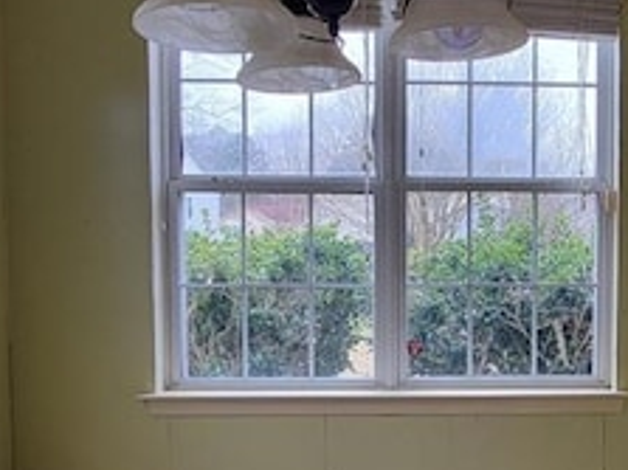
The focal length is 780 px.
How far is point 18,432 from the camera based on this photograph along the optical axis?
288 cm

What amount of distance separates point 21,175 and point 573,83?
1.91 metres

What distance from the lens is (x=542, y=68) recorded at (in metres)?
2.70

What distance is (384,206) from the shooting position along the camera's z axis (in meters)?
2.77

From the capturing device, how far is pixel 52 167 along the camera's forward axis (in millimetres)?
2881

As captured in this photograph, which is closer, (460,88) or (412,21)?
(412,21)

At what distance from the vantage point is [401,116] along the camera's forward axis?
2.76 meters

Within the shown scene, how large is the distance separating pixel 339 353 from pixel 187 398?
1.75ft

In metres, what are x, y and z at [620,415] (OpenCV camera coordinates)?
(1.07, 0.63, 2.56)

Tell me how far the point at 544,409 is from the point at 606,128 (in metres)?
1.02

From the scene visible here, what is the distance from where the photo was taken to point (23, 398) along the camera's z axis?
288cm

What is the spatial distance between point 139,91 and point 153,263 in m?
0.58

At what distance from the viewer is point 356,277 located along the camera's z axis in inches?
110

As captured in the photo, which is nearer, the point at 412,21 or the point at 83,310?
the point at 412,21

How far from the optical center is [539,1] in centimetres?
261

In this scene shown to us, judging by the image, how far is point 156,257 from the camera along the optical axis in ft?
9.26

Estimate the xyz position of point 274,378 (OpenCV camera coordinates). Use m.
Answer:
(-0.12, 0.51, 2.83)

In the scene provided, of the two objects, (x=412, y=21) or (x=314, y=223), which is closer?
(x=412, y=21)

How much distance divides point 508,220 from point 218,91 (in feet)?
3.64

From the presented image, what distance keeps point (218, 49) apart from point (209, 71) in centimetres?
148

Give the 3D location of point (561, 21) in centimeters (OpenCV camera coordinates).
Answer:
(85, -72, 261)
